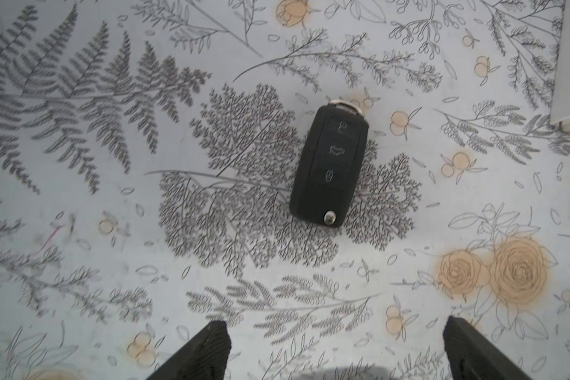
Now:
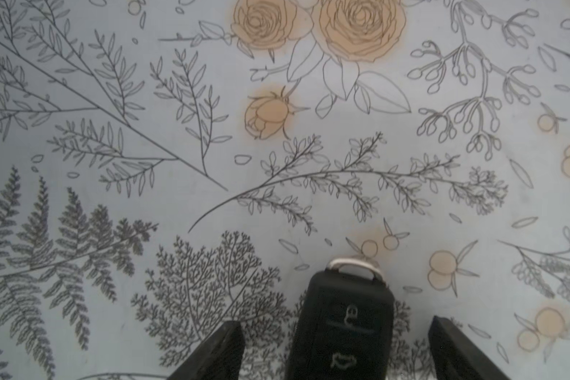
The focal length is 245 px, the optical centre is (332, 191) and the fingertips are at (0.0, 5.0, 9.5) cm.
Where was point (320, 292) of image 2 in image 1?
[324, 113]
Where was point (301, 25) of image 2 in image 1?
out of view
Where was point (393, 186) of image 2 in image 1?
[372, 67]
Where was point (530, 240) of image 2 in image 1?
[452, 110]
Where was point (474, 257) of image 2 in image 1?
[418, 117]
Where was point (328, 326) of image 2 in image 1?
[328, 131]
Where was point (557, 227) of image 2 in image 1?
[469, 104]
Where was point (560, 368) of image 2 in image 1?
[465, 188]
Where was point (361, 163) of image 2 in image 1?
[352, 50]
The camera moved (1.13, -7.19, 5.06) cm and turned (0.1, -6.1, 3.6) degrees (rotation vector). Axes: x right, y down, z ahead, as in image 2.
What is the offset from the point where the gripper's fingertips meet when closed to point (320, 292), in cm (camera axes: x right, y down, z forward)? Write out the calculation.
Same point in image 1: (324, 113)
Lens distortion: small, but non-square pixels can throw off triangulation
Depth ≈ 8.3 cm
Right of the camera ≈ -0.4 cm
Down from the camera ≈ 3.2 cm
Offset = (right, down, depth) - fingertips = (-0.4, 3.2, 8.3) - (0.0, 5.0, 9.5) = (-0.4, -1.8, -1.2) cm
Between the fingers? no
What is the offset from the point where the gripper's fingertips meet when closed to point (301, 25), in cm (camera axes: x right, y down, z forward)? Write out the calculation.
Same point in image 1: out of view, so can't triangulate
Depth ≈ 10.2 cm
Right of the camera ≈ -1.3 cm
Down from the camera ≈ -6.5 cm
Offset = (right, down, depth) - fingertips = (-1.3, -6.5, 10.2) - (0.0, 5.0, 9.5) = (-1.3, -11.5, 0.7) cm
Between the fingers? no
